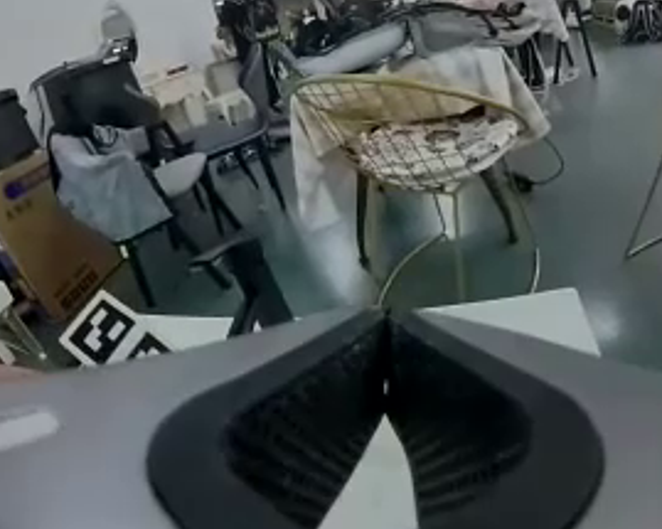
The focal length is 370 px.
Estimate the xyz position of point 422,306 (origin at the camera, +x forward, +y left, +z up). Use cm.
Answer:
(111.7, -26.4, -13.1)

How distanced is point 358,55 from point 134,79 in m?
1.889

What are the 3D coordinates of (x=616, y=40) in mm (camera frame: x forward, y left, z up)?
(2518, -2847, 2026)

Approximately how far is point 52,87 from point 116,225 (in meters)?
1.365

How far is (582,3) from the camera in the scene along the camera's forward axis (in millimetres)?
1685

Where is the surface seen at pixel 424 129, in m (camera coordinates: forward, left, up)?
(0.951, -0.257, 0.365)

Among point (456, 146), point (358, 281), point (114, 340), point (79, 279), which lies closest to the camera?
point (114, 340)

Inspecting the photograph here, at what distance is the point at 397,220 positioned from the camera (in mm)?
1511

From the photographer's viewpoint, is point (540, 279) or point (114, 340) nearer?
point (114, 340)

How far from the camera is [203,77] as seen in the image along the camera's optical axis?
3333mm

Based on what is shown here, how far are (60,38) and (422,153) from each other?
112.92 inches

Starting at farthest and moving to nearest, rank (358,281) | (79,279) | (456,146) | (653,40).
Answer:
(653,40)
(79,279)
(358,281)
(456,146)

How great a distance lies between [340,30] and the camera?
99.0cm

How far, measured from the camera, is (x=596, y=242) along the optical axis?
1015 millimetres

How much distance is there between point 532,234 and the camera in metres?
1.160

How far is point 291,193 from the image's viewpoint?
203.6 cm

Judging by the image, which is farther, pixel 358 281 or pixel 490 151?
pixel 358 281

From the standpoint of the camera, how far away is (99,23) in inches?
94.61

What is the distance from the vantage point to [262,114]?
1646 mm

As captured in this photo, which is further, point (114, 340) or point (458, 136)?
point (458, 136)

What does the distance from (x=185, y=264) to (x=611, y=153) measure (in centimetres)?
199.2

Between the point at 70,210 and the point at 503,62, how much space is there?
1.605 m

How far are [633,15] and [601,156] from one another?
244.2 centimetres
